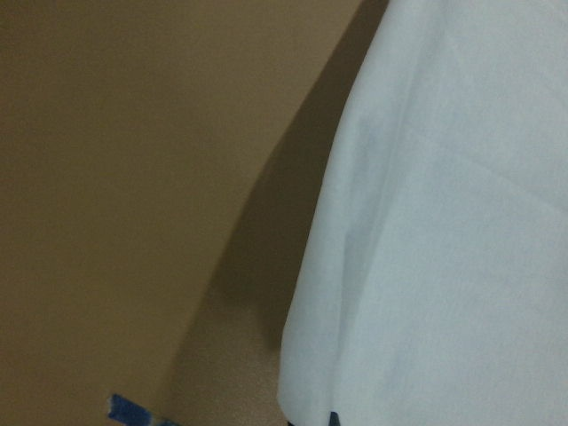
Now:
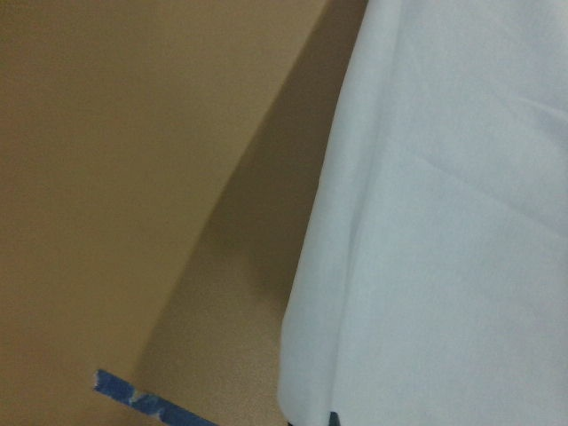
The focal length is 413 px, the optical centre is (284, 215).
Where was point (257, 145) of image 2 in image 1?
[285, 145]
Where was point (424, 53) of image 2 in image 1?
[469, 42]
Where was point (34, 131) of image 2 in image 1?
[42, 133]
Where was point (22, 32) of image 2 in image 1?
[29, 25]
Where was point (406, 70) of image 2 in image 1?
[448, 61]
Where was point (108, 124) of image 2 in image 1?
[122, 125]
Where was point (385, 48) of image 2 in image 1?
[426, 37]
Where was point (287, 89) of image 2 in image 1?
[317, 83]
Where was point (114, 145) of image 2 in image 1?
[128, 147]
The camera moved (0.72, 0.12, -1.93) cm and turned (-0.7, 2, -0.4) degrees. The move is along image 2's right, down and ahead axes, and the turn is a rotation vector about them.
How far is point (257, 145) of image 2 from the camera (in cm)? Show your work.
In image 1: (285, 145)
Lens distortion: small
With the camera's turn undone = (285, 145) rotated by (0.7, -2, 0.4) degrees = (271, 140)
Parallax in x = 271 − 257 = 14 px
Pixels from centre = 271 − 284 = -13 px
Depth = (focal length × move right − pixels from centre × move ahead) ÷ parallax = (413 × 0.72 − (-13) × (-1.93)) ÷ 14 = (297.36 − 25.09) ÷ 14 = 272.27 ÷ 14 = 19.4 cm
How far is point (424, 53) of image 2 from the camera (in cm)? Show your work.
In image 1: (469, 42)
Lens distortion: small
With the camera's turn undone = (469, 42) rotated by (0.7, -2, 0.4) degrees = (454, 40)
Parallax in x = 454 − 424 = 30 px
Pixels from centre = 454 − 284 = 170 px
Depth = (focal length × move right − pixels from centre × move ahead) ÷ parallax = (413 × 0.72 − 170 × (-1.93)) ÷ 30 = (297.36 − (-328.1)) ÷ 30 = 625.46 ÷ 30 = 20.8 cm
